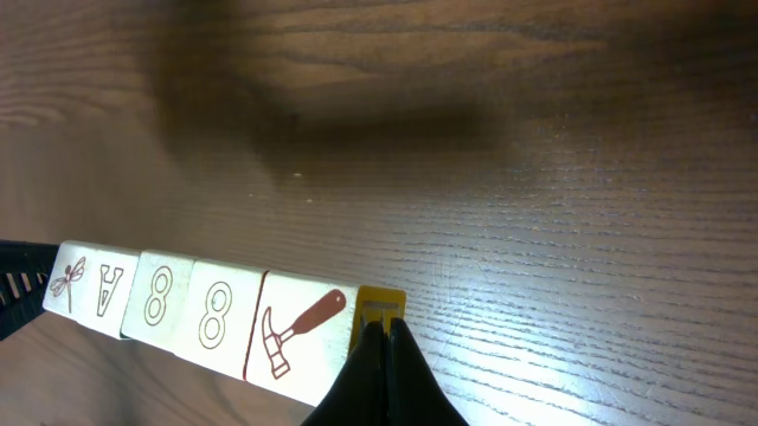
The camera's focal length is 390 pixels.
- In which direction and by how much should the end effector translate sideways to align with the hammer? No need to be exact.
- Left 1 cm.
